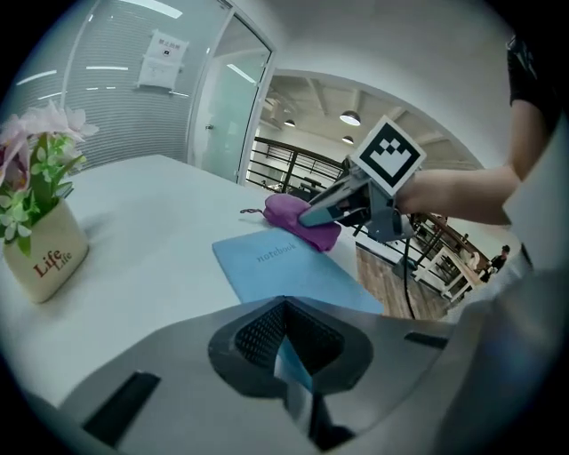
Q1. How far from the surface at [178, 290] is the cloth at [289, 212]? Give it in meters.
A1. Straight line: 0.190 meters.

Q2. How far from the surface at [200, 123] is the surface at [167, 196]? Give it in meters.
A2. Straight line: 2.969 meters.

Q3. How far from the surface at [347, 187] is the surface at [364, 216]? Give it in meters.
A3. Straight line: 0.060 meters.

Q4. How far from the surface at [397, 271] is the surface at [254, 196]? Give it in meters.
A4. Straight line: 2.350 meters.

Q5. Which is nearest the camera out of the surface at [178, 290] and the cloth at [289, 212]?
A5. The surface at [178, 290] sits closer.

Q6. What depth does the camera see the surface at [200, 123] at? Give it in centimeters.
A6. Maybe 198.1 centimeters.

